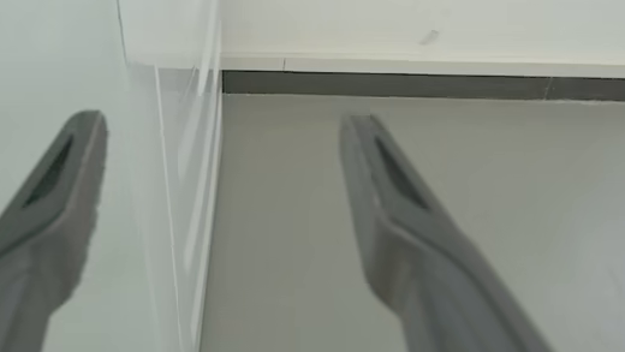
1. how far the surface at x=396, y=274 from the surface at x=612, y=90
A string stretched from the surface at x=396, y=274 to the surface at x=612, y=90 would measure 98.2 centimeters.
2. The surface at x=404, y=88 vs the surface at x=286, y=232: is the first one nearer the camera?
nope
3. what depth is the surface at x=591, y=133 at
The range from the camera to the surface at x=591, y=133 is 92.2 centimeters.
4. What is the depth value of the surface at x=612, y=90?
The camera's distance to the surface at x=612, y=90 comes out to 95.9 centimeters.
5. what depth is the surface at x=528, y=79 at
From the lens, the surface at x=528, y=79 is about 93.9 centimeters away.
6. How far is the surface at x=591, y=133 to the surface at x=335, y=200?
As the crow flies, the surface at x=591, y=133 to the surface at x=335, y=200 is 40.4 centimeters.
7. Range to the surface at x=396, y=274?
The camera sees the surface at x=396, y=274 at a depth of 9.0 centimeters.
